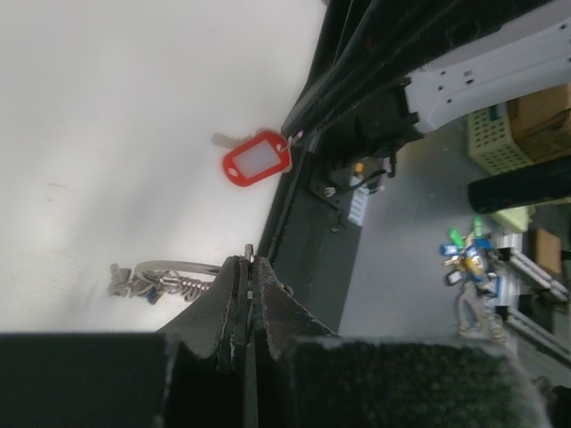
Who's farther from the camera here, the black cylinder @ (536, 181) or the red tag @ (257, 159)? The black cylinder
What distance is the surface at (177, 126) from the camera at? 17.8in
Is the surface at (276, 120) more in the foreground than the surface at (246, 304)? No
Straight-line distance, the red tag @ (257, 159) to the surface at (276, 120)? 14.4in
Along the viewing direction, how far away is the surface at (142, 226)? 15.9in
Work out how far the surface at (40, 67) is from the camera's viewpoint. 14.7in
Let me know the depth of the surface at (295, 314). 3.5in
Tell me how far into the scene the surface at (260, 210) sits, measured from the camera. 19.6in
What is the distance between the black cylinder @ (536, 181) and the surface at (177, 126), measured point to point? 24.6in
